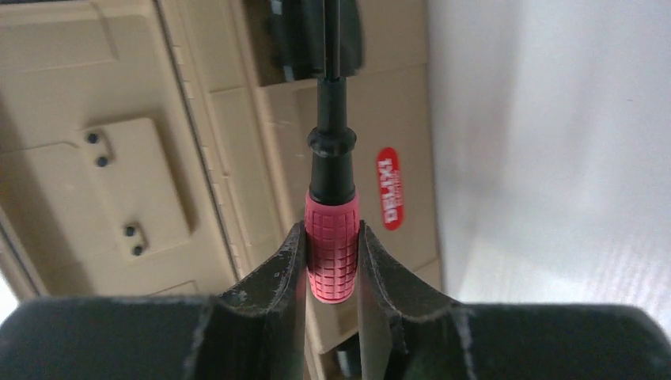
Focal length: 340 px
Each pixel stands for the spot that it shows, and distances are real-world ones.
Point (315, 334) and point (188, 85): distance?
12.1 in
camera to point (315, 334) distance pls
10.7 in
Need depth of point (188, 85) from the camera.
15.5 in
